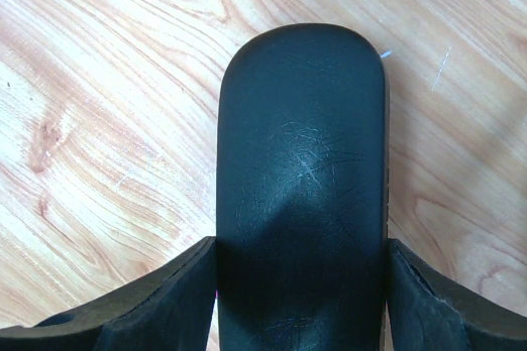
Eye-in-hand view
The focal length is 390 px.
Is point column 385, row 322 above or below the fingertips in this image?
below
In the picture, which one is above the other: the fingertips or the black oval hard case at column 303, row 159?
the black oval hard case at column 303, row 159
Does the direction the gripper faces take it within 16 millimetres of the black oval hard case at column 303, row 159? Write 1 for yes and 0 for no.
0
